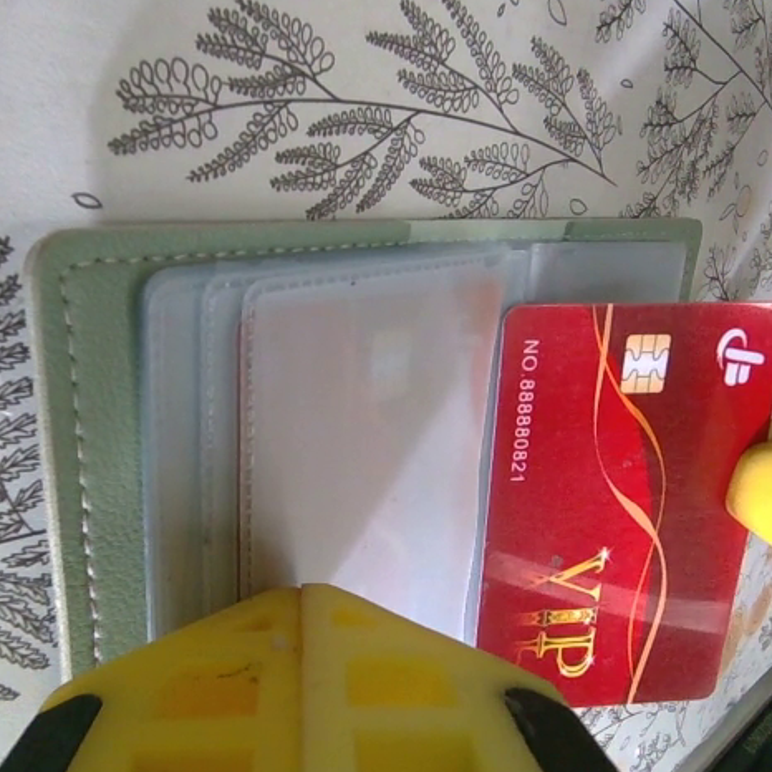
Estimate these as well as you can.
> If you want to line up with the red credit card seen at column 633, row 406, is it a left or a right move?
Right
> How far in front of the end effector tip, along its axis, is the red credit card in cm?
About 3.5 centimetres
